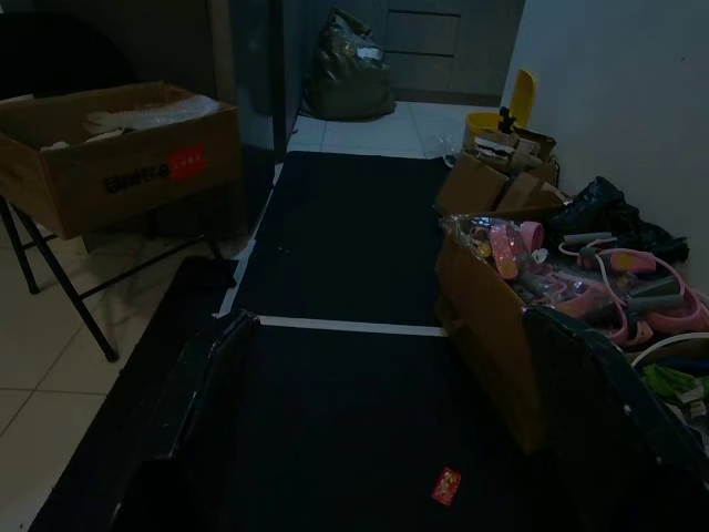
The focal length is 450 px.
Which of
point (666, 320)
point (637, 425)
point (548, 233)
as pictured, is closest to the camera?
point (637, 425)

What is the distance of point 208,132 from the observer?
105.3 centimetres

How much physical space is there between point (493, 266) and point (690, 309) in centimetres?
37.8

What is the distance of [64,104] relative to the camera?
3.510ft

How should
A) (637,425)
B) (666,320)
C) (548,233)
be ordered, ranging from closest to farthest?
(637,425) → (666,320) → (548,233)

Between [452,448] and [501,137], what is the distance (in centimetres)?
106.2

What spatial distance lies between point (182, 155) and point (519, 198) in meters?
0.984

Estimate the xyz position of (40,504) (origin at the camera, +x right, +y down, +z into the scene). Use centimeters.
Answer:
(-61.4, 46.3, 88.2)

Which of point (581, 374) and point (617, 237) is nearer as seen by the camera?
point (581, 374)

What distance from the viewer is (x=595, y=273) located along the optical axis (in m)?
0.963

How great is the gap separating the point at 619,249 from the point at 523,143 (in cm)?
70.2

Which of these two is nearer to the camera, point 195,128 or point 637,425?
point 637,425

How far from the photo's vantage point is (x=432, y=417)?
3.502ft

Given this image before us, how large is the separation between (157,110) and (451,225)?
757 millimetres

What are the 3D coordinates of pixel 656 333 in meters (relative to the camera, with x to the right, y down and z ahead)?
(0.575, 0.132, 0.881)

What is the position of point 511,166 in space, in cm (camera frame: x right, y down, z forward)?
(50.9, -32.6, 152.6)

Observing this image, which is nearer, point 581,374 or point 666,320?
point 581,374

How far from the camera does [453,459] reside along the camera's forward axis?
3.199 ft

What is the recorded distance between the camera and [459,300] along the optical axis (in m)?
1.141

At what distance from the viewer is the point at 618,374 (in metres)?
0.078

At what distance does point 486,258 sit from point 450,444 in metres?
0.421

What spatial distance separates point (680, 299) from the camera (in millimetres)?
861

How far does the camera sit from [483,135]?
1624 millimetres
